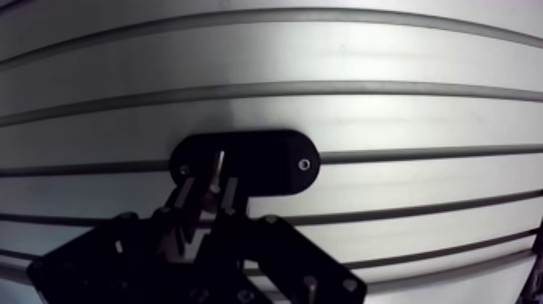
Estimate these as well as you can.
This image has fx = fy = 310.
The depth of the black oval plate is 0.206 meters.
